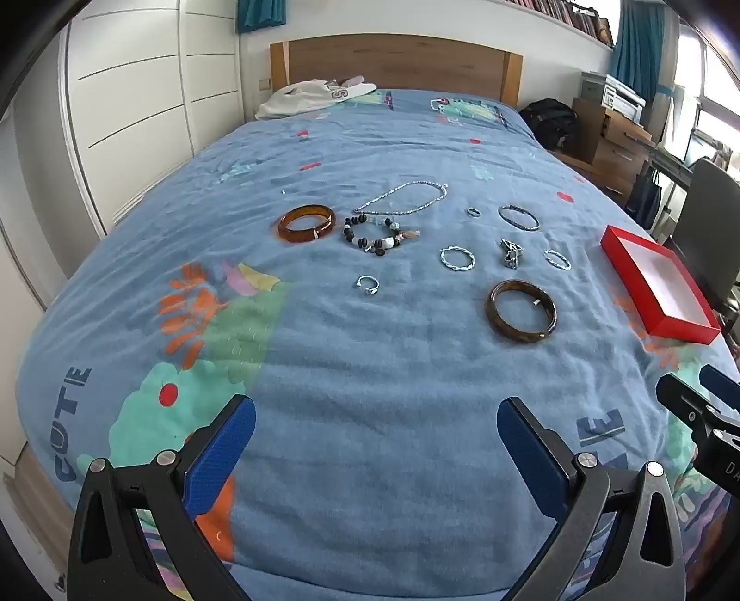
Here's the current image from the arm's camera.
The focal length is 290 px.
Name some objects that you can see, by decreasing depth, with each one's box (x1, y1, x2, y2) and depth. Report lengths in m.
- black backpack: [520, 98, 578, 150]; 1.143 m
- white cloth: [255, 80, 376, 119]; 1.073 m
- brown bangle: [278, 204, 336, 243]; 0.329 m
- beaded bracelet: [343, 213, 420, 256]; 0.316 m
- brown bangle: [486, 280, 557, 343]; 0.246 m

